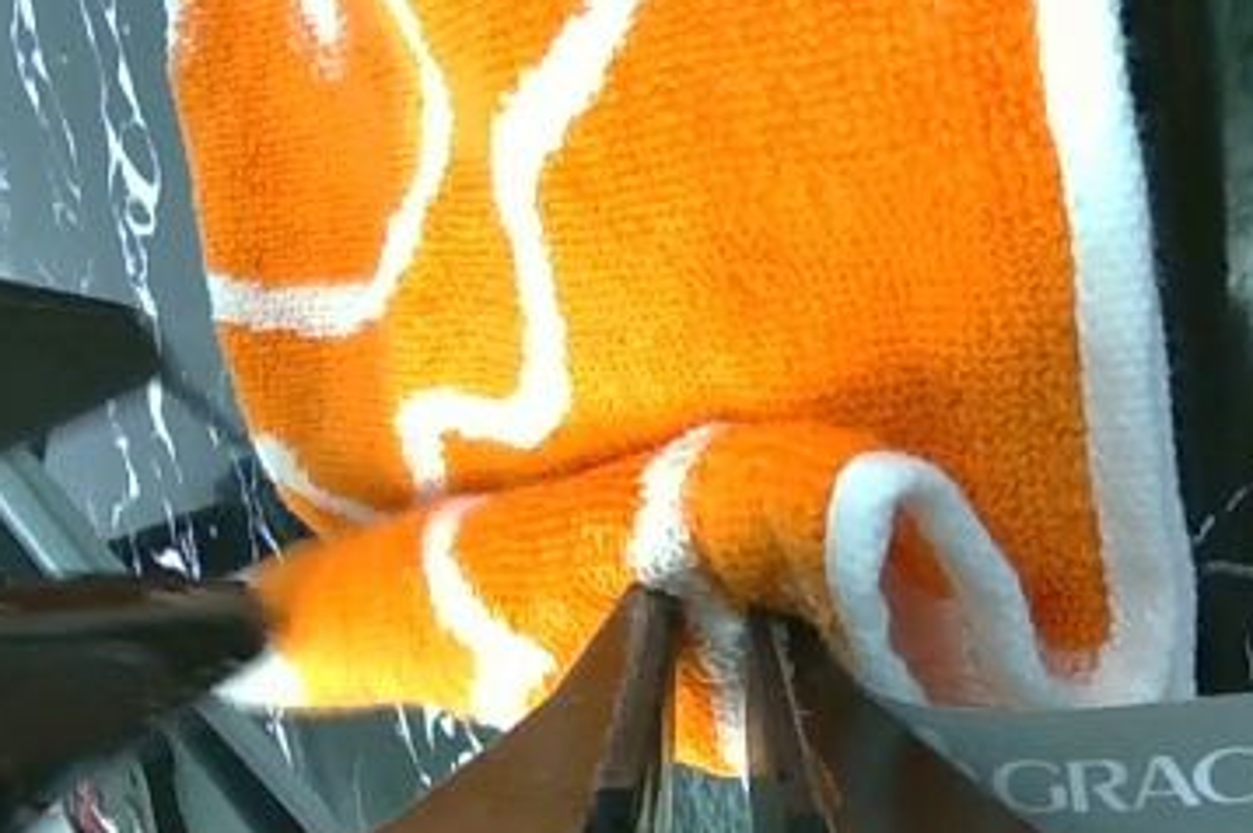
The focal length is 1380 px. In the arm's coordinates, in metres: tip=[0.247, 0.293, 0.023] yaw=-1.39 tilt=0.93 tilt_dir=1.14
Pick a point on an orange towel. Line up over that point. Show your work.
Orange towel: at (659, 120)
Going straight down, the gripper lands at: (708, 620)
Gap right in the image ≈ -0.001 m
Gap up in the image ≈ 0.054 m
Image right, in the arm's axes = (cos(yaw), sin(yaw)) = (cos(-1.39), sin(-1.39)) = (0.180, -0.984)
Image up, in the arm's axes = (-sin(yaw), cos(yaw)) = (0.984, 0.180)
Move = gap right · image right + gap up · image up = -0.001 · (0.180, -0.984) + 0.054 · (0.984, 0.180) = (0.053, 0.011) m
New position = tip + move = (0.247, 0.293) + (0.053, 0.011) = (0.300, 0.304) m
Distance to move = √(0.053² + 0.011²) = 0.054 m
Lined up before the move (within 0.02 m)? 0.054 ≥ 0.02, so no
